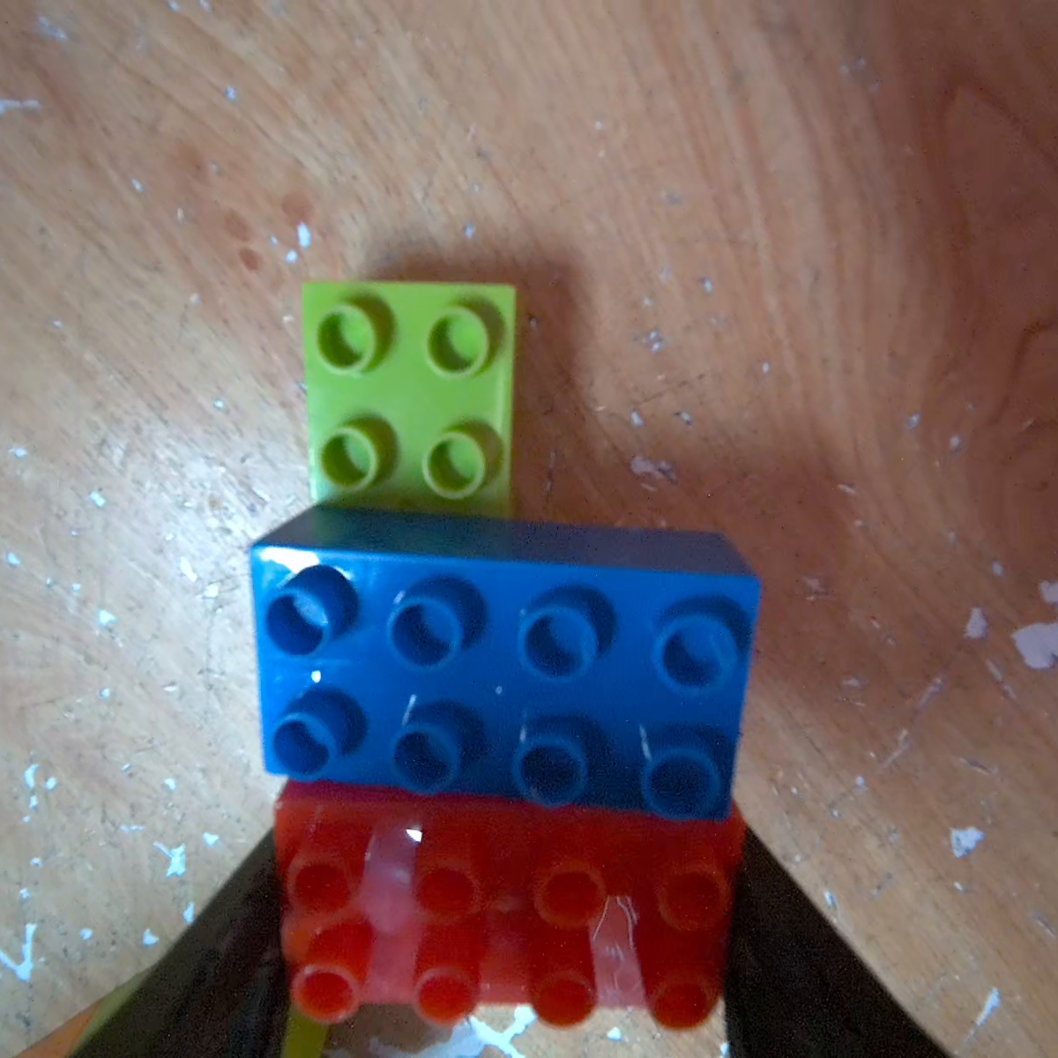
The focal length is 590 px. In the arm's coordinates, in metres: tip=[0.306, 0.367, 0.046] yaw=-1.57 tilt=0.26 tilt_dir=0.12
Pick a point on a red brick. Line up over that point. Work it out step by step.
Red brick: at (505, 915)
Going straight down, the gripper lands at: (514, 857)
Offset right in the picture ≈ 0.000 m
Offset up in the picture ≈ 0.004 m
Picture right, in the arm's axes = (cos(yaw), sin(yaw)) = (cos(-1.57), sin(-1.57)) = (0.001, -1.000)
Picture up, in the arm's axes = (-sin(yaw), cos(yaw)) = (1.000, 0.001)
Move = offset right × picture right + offset up × picture up = 0.000 × (0.001, -1.000) + 0.004 × (1.000, 0.001) = (0.004, 0.000) m
Target = tip + move = (0.306, 0.367) + (0.004, 0.000) = (0.310, 0.367) m
Length of the move = √(0.004² + 0.000²) = 0.004 m
Lined up before moving (within 0.02 m)? 0.004 < 0.02, so yes
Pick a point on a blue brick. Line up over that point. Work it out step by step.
Blue brick: at (505, 661)
Going straight down, the gripper lands at: (514, 857)
Offset right in the picture ≈ -0.001 m
Offset up in the picture ≈ 0.037 m
Picture right, in the arm's axes = (cos(yaw), sin(yaw)) = (cos(-1.57), sin(-1.57)) = (0.001, -1.000)
Picture up, in the arm's axes = (-sin(yaw), cos(yaw)) = (1.000, 0.001)
Move = offset right × picture right + offset up × picture up = -0.001 × (0.001, -1.000) + 0.037 × (1.000, 0.001) = (0.037, 0.001) m
Target = tip + move = (0.306, 0.367) + (0.037, 0.001) = (0.343, 0.368) m
Length of the move = √(0.037² + 0.001²) = 0.037 m
Lined up before moving (within 0.02 m)? 0.037 ≥ 0.02, so no
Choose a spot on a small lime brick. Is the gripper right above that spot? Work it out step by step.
Small lime brick: at (409, 393)
Going straight down, the gripper lands at: (514, 857)
Offset right in the picture ≈ -0.016 m
Offset up in the picture ≈ 0.068 m
Picture right, in the arm's axes = (cos(yaw), sin(yaw)) = (cos(-1.57), sin(-1.57)) = (0.001, -1.000)
Picture up, in the arm's axes = (-sin(yaw), cos(yaw)) = (1.000, 0.001)
Move = offset right × picture right + offset up × picture up = -0.016 × (0.001, -1.000) + 0.068 × (1.000, 0.001) = (0.068, 0.016) m
Target = tip + move = (0.306, 0.367) + (0.068, 0.016) = (0.374, 0.383) m
Length of the move = √(0.068² + 0.016²) = 0.070 m
Lined up (within 0.02 m)? 0.070 ≥ 0.02, so no
